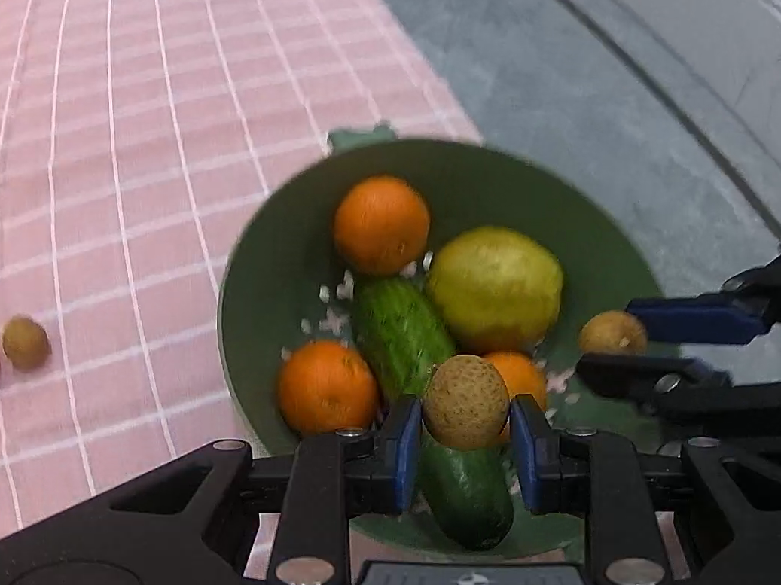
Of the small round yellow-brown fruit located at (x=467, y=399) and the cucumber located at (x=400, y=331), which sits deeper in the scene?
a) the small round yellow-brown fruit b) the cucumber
b
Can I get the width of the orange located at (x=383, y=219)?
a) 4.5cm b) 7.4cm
a
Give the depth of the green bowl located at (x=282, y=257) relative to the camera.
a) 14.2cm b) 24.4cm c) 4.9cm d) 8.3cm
b
